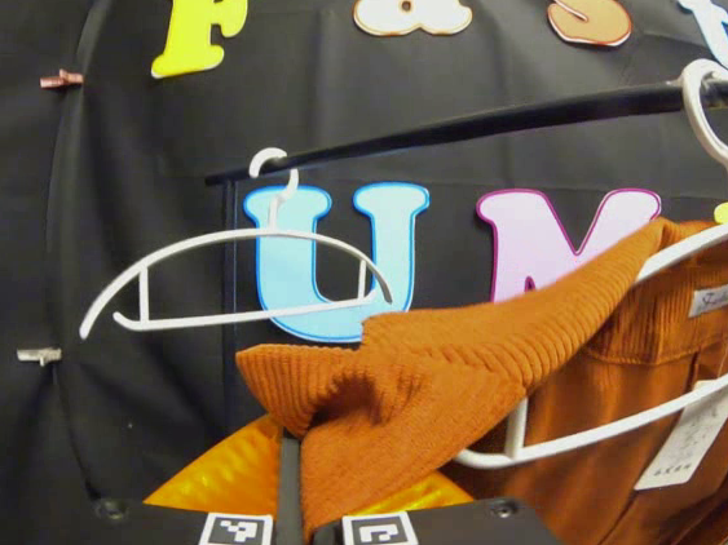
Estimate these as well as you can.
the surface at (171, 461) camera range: 0.85 m.
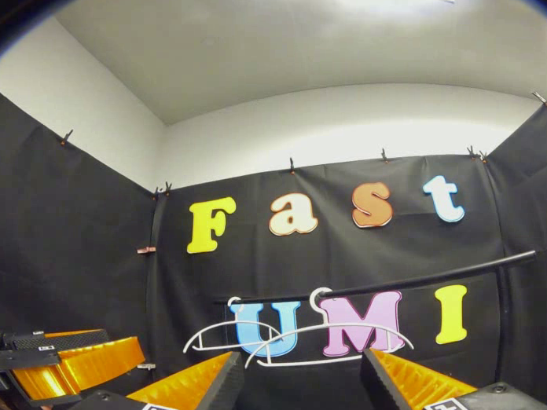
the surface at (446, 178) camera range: 1.09 m.
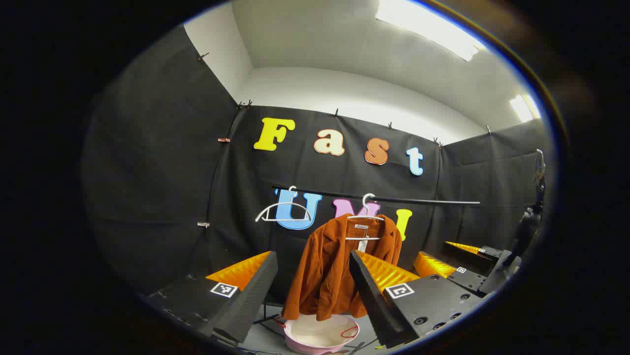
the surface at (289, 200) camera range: 1.05 m.
